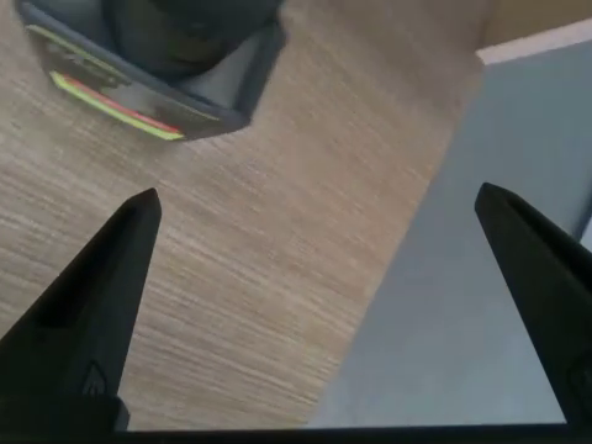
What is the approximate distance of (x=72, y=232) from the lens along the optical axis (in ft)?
0.601

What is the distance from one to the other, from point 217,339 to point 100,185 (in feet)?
0.343

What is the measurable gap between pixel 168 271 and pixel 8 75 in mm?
112

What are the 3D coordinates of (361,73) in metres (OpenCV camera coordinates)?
(0.042, -0.095, 0.256)

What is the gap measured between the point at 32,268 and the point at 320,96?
177mm

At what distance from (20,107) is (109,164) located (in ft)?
0.137

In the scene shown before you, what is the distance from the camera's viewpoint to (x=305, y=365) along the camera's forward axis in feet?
0.844

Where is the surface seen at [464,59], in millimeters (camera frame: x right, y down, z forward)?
(125, -121, 300)

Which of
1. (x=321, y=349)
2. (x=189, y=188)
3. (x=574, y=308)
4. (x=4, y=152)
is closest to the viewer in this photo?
(x=574, y=308)

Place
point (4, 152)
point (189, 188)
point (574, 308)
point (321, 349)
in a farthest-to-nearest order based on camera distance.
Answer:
1. point (321, 349)
2. point (189, 188)
3. point (4, 152)
4. point (574, 308)

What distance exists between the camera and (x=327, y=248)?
0.259 metres

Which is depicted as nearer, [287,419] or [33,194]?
[33,194]

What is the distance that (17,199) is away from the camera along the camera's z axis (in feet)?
0.560

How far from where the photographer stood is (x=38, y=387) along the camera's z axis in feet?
0.203

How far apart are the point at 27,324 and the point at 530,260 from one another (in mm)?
108

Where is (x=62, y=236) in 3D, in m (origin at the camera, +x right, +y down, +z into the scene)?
(-0.108, 0.006, 0.181)

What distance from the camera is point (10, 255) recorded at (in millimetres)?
172

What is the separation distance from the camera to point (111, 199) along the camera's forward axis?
190 millimetres

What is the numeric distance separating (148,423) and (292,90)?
199 mm

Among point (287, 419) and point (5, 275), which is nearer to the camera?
point (5, 275)

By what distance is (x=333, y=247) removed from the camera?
261 mm

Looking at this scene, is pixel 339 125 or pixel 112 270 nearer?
pixel 112 270

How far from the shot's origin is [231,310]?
0.751ft
